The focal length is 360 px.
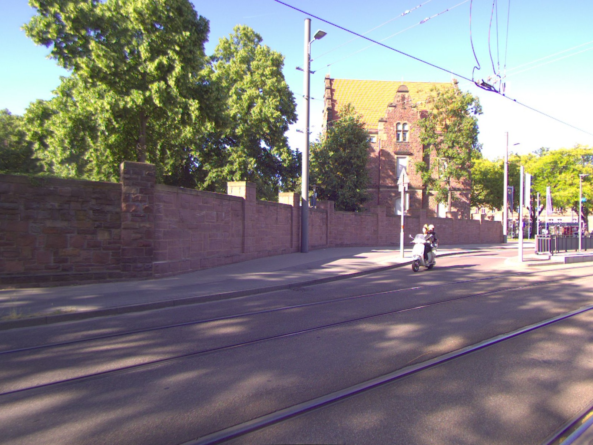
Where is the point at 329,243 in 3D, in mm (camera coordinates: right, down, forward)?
(1966, 1205, 21450)

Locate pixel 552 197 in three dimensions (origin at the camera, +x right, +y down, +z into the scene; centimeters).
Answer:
(3309, -307, 4614)

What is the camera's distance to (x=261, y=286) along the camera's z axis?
8544 millimetres

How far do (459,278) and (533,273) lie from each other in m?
3.23

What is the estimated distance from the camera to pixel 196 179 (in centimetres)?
4329

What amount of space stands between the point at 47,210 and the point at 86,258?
4.19ft

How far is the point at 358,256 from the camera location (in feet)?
48.9

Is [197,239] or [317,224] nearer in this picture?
[197,239]

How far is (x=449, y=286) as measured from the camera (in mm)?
9135

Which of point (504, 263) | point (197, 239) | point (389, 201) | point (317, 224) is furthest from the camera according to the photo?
point (389, 201)

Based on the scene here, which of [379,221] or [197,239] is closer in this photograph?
[197,239]

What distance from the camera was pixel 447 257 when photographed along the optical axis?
680 inches

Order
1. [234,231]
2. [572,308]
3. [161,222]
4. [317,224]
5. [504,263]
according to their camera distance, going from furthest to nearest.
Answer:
[317,224] → [504,263] → [234,231] → [161,222] → [572,308]

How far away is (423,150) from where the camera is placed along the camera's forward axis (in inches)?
1574

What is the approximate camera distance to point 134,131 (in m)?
18.4

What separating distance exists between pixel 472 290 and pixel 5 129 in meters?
77.5

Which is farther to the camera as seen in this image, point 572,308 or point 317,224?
point 317,224

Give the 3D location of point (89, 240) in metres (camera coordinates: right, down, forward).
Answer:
(-4.77, 0.41, 8.60)

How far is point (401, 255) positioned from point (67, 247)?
13070 millimetres

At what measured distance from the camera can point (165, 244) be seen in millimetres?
9669

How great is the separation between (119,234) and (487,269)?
1168 cm

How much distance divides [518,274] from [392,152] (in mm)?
33326

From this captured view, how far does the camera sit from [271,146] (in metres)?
32.4
